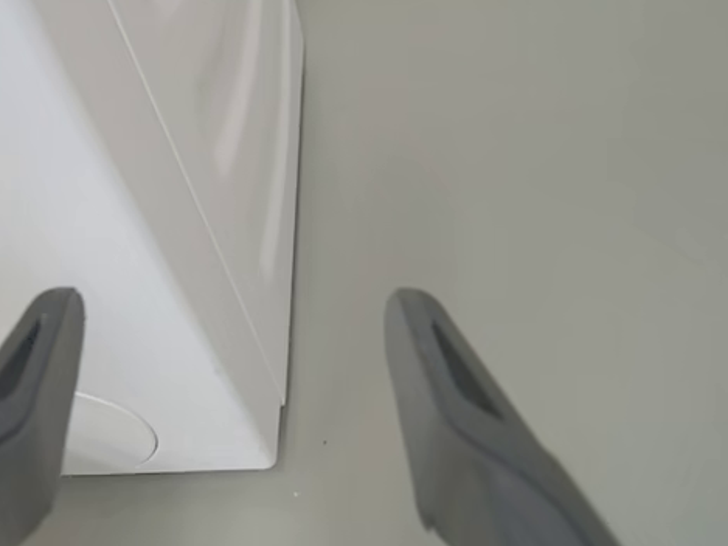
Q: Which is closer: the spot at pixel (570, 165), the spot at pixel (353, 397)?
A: the spot at pixel (353, 397)
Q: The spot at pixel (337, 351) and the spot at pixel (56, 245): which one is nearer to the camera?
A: the spot at pixel (56, 245)
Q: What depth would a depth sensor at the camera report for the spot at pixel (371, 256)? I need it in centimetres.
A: ~50.7 centimetres
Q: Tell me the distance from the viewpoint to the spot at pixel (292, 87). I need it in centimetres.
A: ~55.4 centimetres
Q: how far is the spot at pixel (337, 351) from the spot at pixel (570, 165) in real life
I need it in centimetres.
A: ~19.8 centimetres
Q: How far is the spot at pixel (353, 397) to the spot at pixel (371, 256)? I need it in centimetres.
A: ~10.0 centimetres
